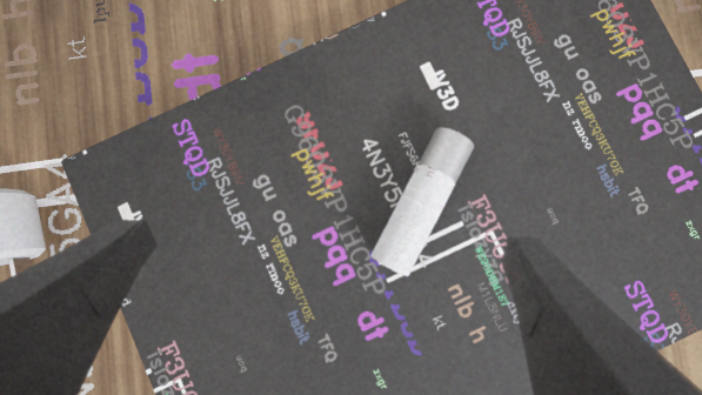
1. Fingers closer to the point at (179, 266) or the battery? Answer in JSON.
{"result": "battery"}
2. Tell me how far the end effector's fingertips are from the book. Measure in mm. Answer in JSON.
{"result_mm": 52}
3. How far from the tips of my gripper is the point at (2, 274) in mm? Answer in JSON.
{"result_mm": 148}
